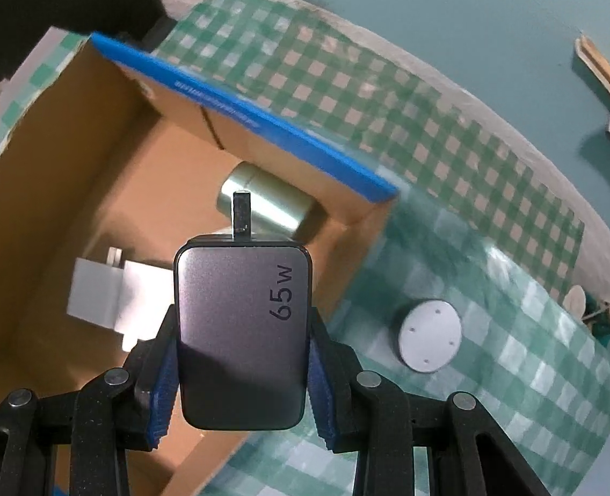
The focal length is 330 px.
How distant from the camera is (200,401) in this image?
0.099 m

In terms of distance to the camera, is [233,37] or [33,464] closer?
[33,464]

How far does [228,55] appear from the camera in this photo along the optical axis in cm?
64.3

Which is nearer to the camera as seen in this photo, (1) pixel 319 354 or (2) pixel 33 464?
(2) pixel 33 464

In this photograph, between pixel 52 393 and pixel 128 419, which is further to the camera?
pixel 52 393

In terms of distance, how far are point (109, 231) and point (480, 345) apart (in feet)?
1.178

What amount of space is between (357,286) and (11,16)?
850mm

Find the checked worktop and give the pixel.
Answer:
[499,368]

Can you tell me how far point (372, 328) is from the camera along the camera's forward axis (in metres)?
0.270

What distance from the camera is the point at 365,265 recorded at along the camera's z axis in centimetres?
27.3

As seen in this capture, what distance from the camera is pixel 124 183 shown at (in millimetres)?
259

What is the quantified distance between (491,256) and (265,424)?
26.9cm

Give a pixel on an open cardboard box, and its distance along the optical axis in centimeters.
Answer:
(42, 186), 19.7 centimeters

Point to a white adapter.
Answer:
[96,293]

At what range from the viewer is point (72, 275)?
0.247 m

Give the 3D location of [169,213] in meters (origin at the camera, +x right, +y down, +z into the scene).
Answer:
(-0.113, -0.029, 0.261)

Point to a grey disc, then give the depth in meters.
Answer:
(429, 336), 0.244 meters

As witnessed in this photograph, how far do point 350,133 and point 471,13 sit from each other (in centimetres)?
35.5

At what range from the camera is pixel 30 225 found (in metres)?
0.203

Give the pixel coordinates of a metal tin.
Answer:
(273,202)

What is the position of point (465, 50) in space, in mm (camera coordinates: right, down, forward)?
(338, -374, 516)

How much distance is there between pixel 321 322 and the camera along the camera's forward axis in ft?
0.367
